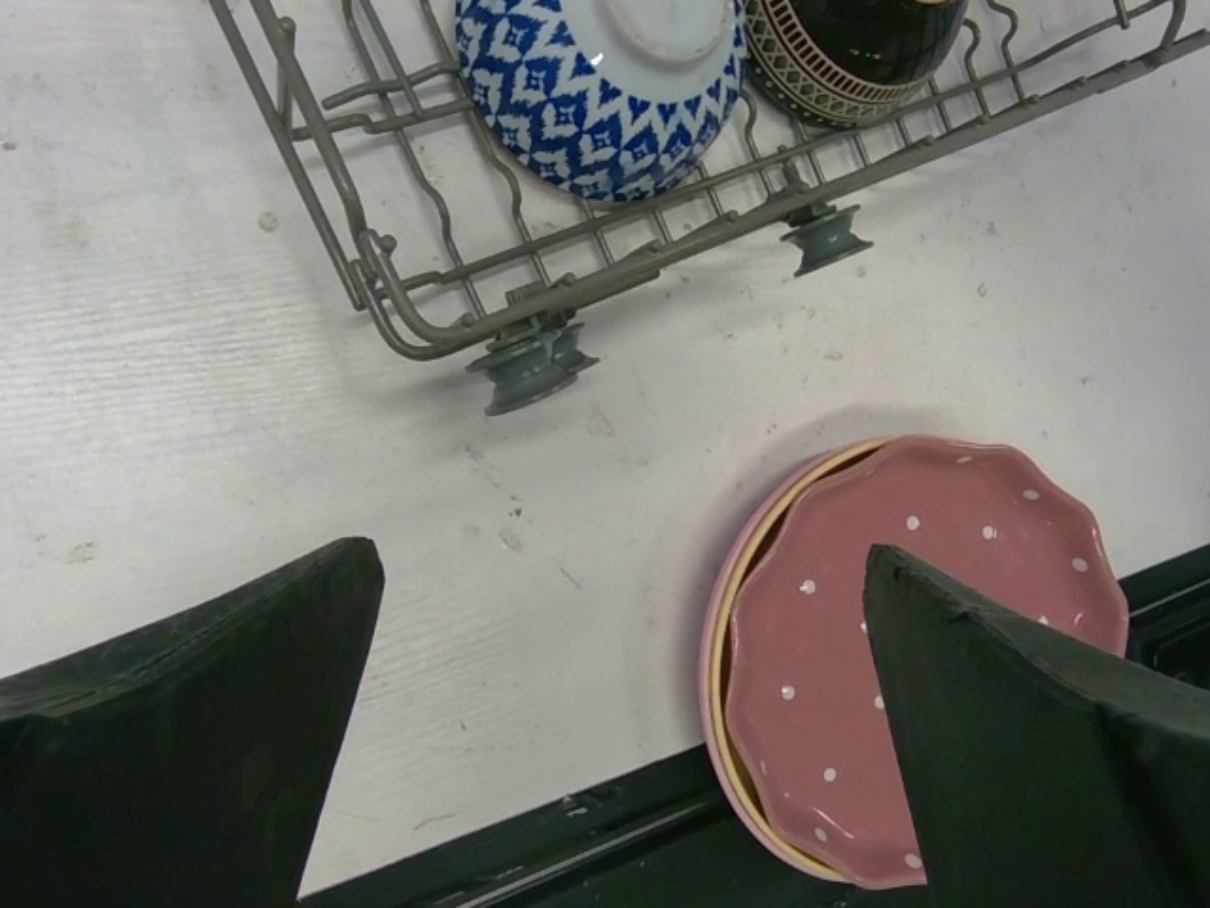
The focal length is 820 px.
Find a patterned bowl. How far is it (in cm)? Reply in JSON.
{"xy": [604, 76], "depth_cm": 27.9}
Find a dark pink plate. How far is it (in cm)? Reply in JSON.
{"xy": [950, 500], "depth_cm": 36.4}
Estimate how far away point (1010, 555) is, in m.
0.374
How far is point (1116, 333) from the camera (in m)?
0.469
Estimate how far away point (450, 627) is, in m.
0.314
